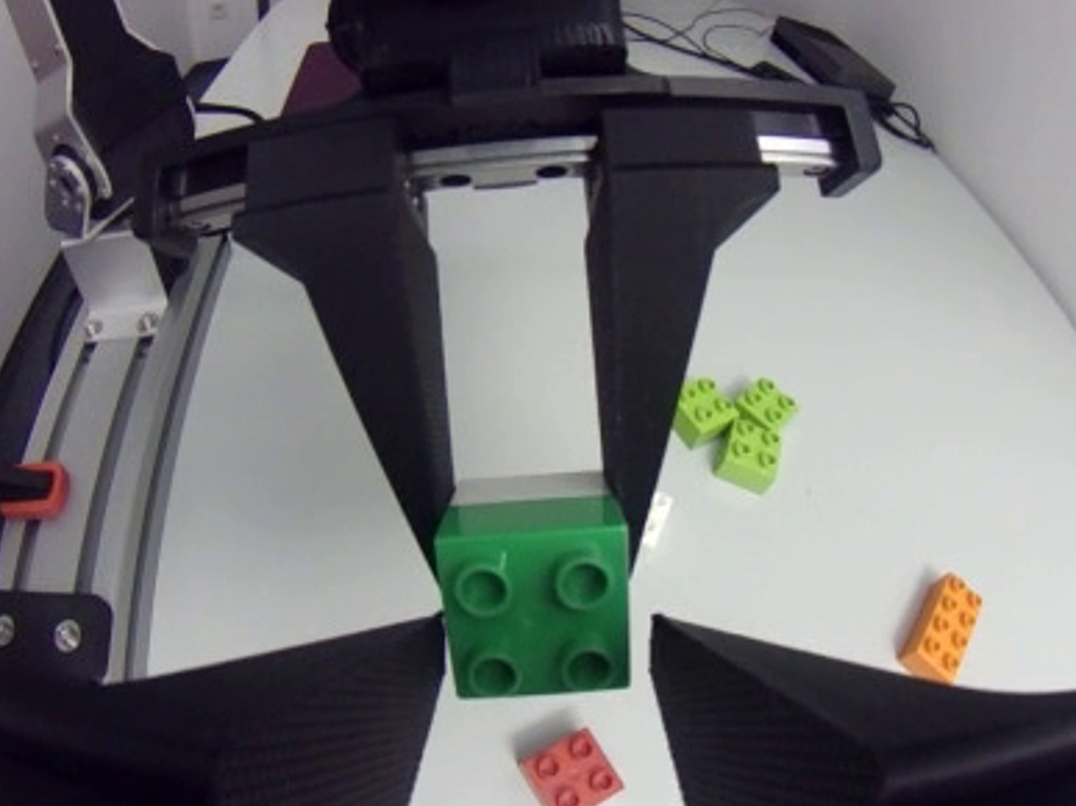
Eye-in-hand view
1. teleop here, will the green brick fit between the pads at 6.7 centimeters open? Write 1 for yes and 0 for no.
1
